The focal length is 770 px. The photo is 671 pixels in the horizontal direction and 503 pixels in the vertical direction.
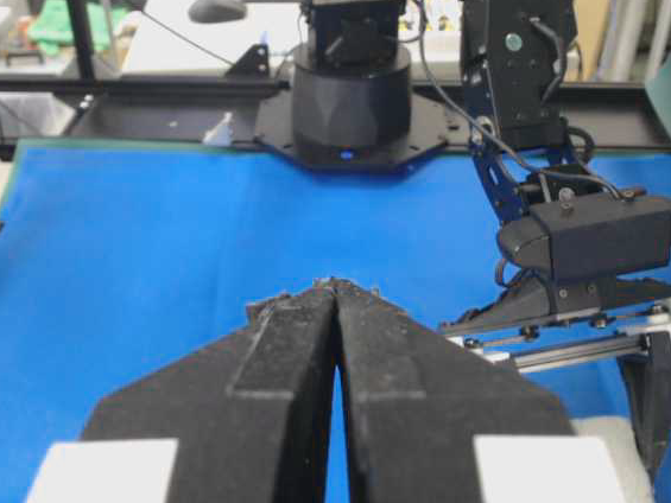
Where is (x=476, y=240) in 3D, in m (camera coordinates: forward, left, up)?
(0.677, -0.124, 0.010)

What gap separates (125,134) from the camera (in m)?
0.826

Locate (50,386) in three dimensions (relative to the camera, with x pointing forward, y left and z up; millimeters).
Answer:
(521, 192, -91)

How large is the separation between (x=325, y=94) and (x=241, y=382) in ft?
2.226

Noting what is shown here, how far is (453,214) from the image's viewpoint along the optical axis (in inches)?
27.97

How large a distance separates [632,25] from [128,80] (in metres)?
2.338

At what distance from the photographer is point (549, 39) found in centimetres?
44.5

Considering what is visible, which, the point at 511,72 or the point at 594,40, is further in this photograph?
the point at 594,40

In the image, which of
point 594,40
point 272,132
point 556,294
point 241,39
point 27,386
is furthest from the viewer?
point 594,40

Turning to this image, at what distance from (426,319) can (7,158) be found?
0.485m

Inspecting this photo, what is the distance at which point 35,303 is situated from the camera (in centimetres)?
59.2

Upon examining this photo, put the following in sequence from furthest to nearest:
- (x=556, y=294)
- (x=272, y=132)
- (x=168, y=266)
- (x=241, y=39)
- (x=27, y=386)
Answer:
(x=241, y=39)
(x=272, y=132)
(x=168, y=266)
(x=27, y=386)
(x=556, y=294)

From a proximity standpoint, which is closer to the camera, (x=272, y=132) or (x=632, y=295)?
(x=632, y=295)

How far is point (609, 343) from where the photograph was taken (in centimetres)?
41.2

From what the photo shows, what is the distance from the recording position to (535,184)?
0.430m

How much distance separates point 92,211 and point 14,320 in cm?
15.4

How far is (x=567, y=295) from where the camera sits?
0.393 meters

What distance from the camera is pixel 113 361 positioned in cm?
54.2

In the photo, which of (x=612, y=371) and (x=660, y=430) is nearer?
(x=660, y=430)

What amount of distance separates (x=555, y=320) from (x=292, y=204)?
358 mm

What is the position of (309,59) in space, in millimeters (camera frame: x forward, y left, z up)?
(751, 25, 185)

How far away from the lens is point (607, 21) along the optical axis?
278.9 cm

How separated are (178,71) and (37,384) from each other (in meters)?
0.617
